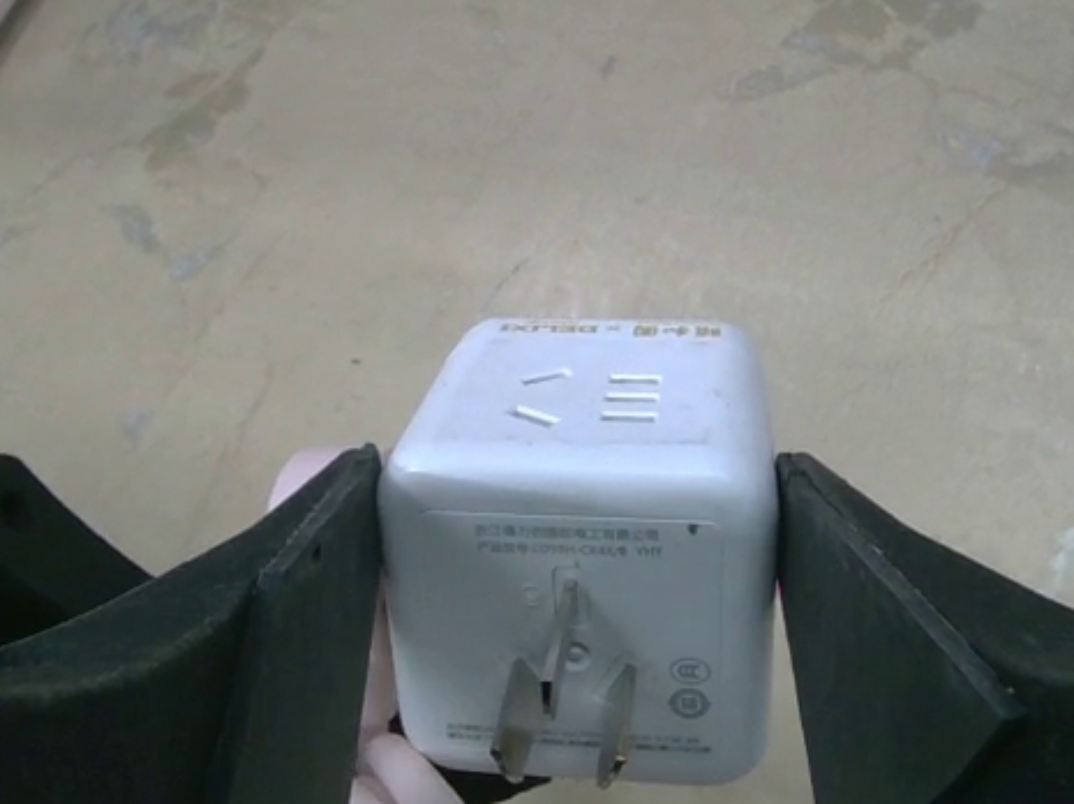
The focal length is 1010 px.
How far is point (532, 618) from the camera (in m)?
0.139
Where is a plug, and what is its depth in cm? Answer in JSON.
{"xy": [576, 495], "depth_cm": 13.2}
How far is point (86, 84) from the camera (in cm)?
48.3
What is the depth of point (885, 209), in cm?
33.7
